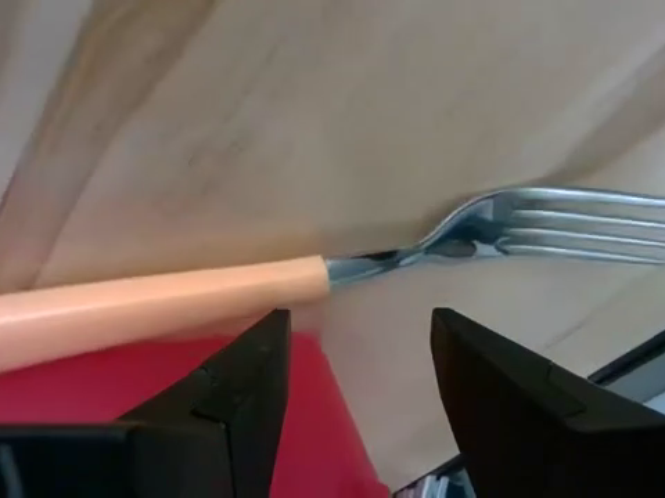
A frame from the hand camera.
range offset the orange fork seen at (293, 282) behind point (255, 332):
0.027 m
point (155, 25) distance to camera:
0.076 m
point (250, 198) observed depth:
0.104 m
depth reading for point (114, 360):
0.114 m
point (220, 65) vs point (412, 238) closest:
point (220, 65)
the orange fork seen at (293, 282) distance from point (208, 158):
0.039 m
